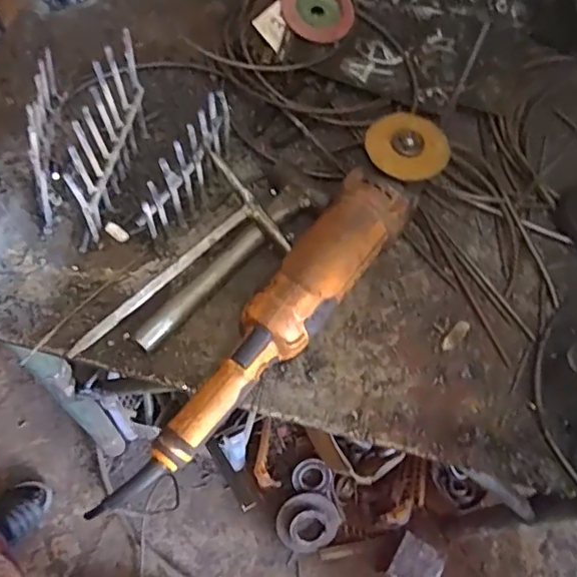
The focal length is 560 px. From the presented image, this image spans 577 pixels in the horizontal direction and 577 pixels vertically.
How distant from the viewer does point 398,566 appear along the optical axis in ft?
3.79

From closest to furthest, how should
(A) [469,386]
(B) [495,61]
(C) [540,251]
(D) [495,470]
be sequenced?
(D) [495,470] < (A) [469,386] < (C) [540,251] < (B) [495,61]

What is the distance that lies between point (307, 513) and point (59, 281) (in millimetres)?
868

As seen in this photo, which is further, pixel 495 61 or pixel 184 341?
pixel 495 61

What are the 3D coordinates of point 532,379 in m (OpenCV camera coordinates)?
(0.225, 0.085, 0.517)

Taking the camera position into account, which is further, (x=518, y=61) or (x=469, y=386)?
(x=518, y=61)

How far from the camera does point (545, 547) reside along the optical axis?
4.203ft

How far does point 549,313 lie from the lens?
547 mm

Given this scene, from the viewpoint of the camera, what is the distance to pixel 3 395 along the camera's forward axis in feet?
4.51

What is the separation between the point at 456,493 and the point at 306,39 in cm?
98.3

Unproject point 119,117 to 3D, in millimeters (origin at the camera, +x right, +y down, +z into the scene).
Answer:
(-159, -160, 537)

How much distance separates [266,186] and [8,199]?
0.26 m

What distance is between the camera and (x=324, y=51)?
2.166 ft

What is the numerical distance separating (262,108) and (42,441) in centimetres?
103.7

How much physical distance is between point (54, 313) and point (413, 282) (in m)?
0.34

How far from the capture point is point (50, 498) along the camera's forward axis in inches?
48.80

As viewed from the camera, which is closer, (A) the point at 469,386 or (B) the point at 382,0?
(A) the point at 469,386

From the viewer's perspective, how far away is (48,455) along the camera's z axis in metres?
1.30

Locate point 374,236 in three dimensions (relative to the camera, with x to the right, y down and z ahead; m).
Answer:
(0.077, -0.045, 0.507)

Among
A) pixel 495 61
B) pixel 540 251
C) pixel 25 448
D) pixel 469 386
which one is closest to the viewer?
pixel 469 386

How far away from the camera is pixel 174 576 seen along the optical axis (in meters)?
1.20

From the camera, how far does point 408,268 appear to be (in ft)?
1.86

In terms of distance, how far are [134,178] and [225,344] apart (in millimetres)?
212
